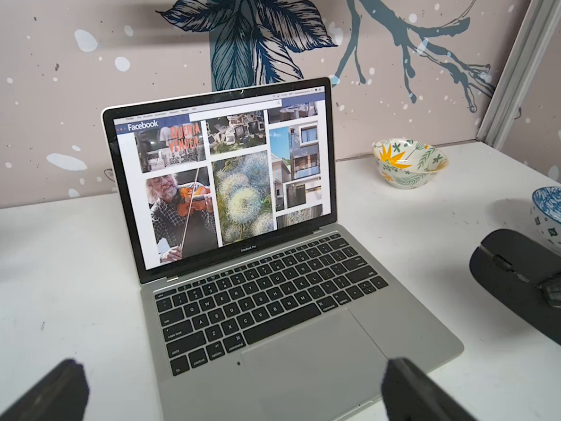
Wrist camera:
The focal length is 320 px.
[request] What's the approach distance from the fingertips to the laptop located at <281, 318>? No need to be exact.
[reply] 20 centimeters
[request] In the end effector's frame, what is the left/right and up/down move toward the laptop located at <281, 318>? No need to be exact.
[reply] Right by 5 centimeters, then down by 20 centimeters
